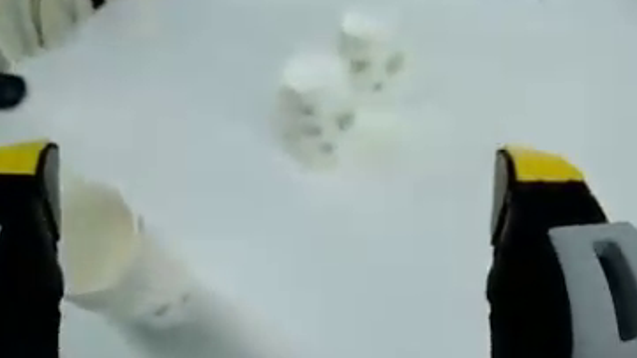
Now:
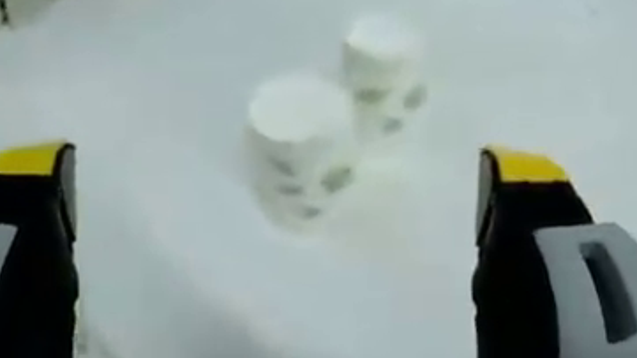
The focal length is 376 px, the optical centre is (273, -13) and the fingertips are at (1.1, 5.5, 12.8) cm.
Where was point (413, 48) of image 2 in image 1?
[396, 34]
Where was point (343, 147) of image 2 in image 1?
[344, 100]
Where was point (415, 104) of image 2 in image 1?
[395, 69]
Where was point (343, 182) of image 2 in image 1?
[346, 125]
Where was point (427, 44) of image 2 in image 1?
[407, 30]
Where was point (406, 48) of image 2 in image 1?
[390, 34]
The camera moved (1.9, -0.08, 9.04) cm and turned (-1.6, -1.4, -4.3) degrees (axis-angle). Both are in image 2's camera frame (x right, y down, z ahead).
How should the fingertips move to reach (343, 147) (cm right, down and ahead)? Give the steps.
Same point in image 1: (344, 100)
Lens distortion: too large to triangulate
Depth by eye ≈ 16.6 cm
Right of the camera ≈ 3.3 cm
Down from the camera ≈ 7.7 cm
Offset = (right, down, depth) - fingertips = (3.3, 7.7, 16.6) - (1.1, 5.5, 12.8) = (2.2, 2.2, 3.8) cm
Would the fingertips close on that exact spot? no
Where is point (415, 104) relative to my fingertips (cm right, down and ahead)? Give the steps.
Same point in image 1: (395, 69)
Lens distortion: too large to triangulate
Depth by eye ≈ 20.8 cm
Right of the camera ≈ 8.6 cm
Down from the camera ≈ 7.1 cm
Offset = (right, down, depth) - fingertips = (8.6, 7.1, 20.8) - (1.1, 5.5, 12.8) = (7.5, 1.6, 8.0) cm
Would the fingertips close on that exact spot? no
